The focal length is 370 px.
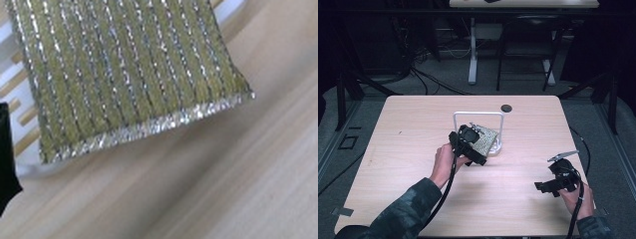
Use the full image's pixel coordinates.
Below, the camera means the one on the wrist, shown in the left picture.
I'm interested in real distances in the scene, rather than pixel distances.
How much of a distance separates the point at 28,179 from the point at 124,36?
86 millimetres

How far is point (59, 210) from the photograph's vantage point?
0.18m

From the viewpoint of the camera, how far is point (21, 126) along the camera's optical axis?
176 mm

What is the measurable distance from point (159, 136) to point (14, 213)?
79 millimetres

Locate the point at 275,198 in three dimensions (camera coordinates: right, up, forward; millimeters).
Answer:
(55, -37, 178)

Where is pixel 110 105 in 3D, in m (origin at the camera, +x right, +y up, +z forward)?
(-0.020, 0.006, 0.153)

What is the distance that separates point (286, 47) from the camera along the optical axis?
0.19 m

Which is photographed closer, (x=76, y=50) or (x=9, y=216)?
(x=76, y=50)

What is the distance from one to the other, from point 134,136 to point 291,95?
0.276ft

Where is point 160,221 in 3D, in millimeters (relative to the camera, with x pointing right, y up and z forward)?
(1, -48, 179)

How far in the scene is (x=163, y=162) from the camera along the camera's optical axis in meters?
0.18

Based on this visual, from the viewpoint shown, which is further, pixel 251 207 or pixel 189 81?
pixel 251 207

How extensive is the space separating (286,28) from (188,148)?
0.262 feet

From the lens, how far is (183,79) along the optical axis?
0.502 ft

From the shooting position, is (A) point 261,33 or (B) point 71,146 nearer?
(B) point 71,146

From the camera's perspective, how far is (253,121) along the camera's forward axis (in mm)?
183

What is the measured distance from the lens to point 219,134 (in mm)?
183

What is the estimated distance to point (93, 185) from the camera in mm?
183

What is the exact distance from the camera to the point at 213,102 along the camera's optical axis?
152mm

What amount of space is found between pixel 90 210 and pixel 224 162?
0.224 ft

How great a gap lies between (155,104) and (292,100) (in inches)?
2.94
